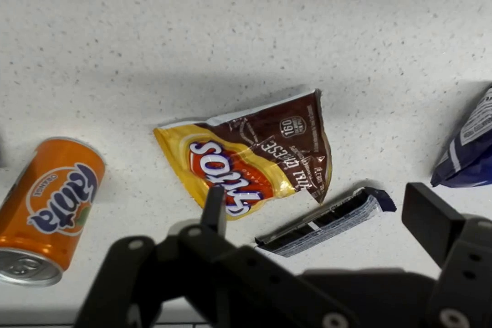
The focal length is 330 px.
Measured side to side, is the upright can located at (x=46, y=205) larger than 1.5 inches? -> yes
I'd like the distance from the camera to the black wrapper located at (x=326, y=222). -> around 34.4 centimetres
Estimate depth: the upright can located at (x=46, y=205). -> around 22.9 centimetres
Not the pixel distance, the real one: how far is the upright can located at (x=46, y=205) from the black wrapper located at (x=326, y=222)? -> around 24.8 centimetres
